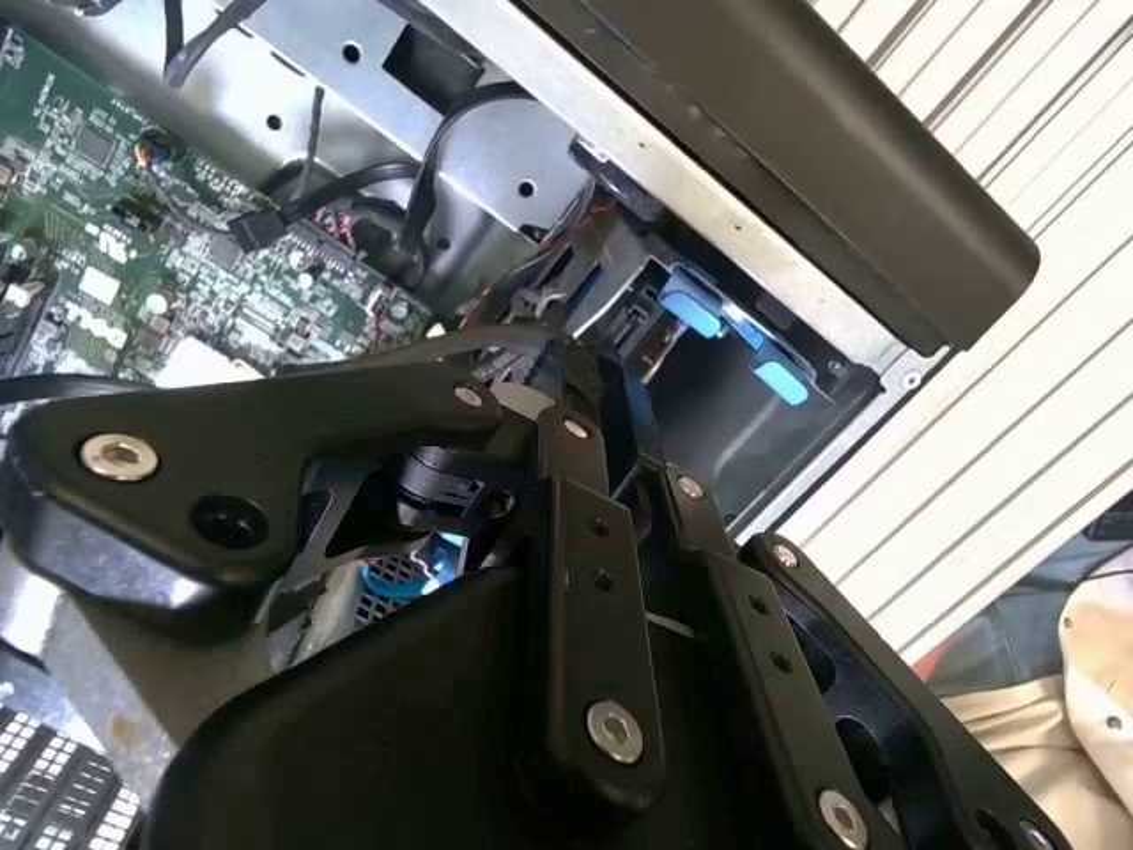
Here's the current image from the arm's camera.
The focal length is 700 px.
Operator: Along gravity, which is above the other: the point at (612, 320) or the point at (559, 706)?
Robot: The point at (559, 706) is higher.
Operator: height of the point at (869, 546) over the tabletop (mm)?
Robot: Its height is 0mm.
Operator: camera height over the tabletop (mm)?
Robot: The camera is at 319mm.
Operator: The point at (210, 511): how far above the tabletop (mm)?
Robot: It's 257mm up.
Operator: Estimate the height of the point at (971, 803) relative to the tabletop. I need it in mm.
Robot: It's 271mm up.
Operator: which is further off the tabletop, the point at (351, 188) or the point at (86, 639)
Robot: It's the point at (86, 639).
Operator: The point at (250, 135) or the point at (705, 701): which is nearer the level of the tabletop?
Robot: The point at (250, 135) is lower.
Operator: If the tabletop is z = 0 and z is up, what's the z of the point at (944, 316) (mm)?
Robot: It's 166mm up.
